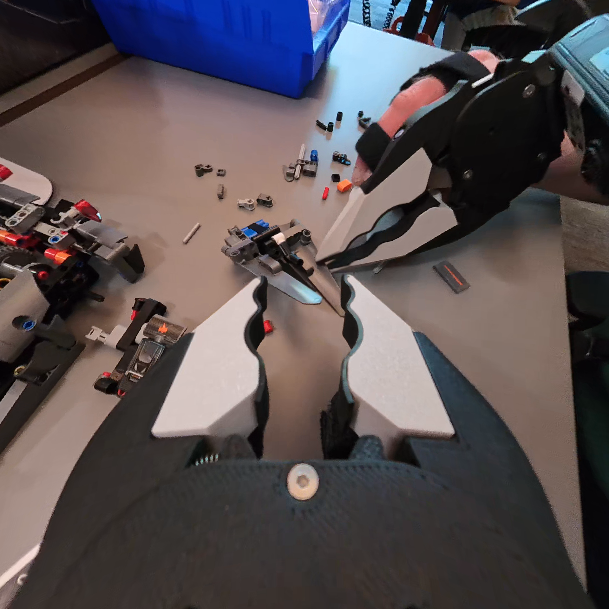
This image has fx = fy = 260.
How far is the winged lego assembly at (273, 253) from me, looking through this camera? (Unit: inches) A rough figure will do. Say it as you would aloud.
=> Seven inches
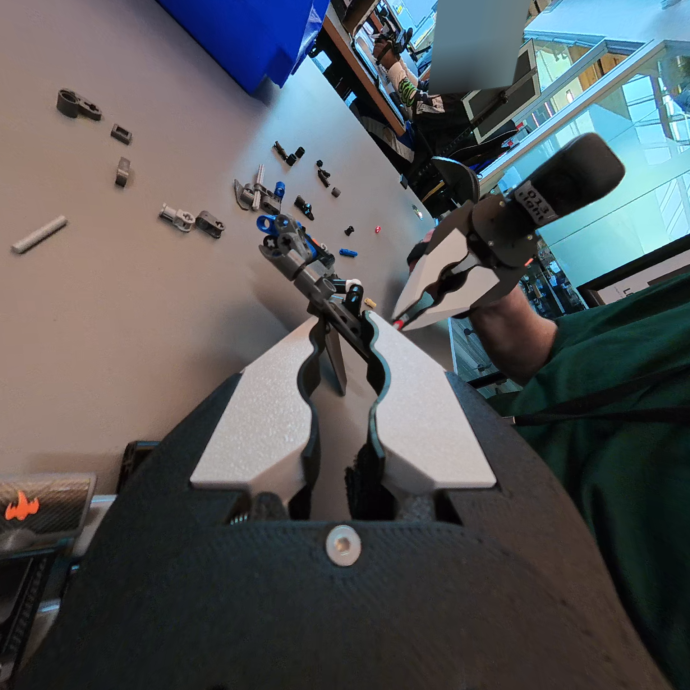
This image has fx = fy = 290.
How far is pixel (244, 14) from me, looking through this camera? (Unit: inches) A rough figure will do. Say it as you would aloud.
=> Nine inches
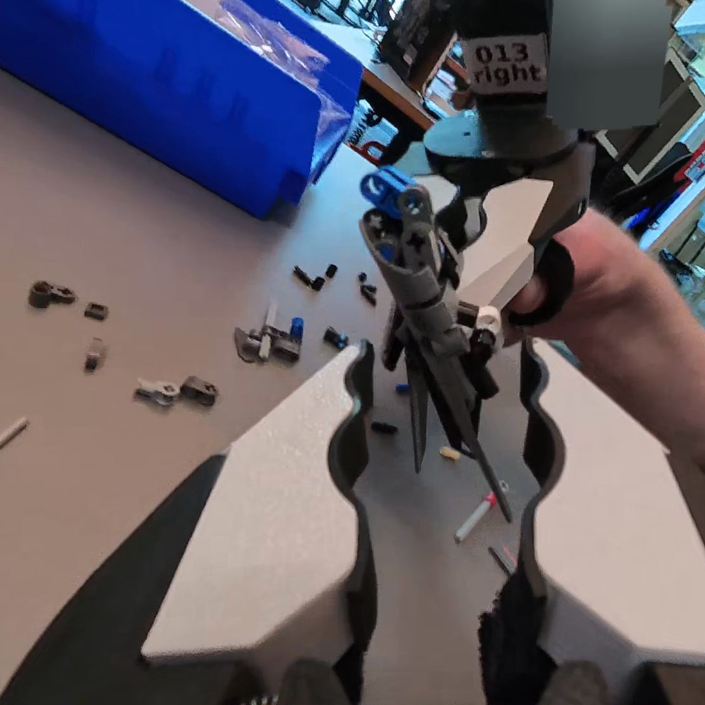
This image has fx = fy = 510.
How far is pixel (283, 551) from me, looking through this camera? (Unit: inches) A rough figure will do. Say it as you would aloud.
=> Three inches
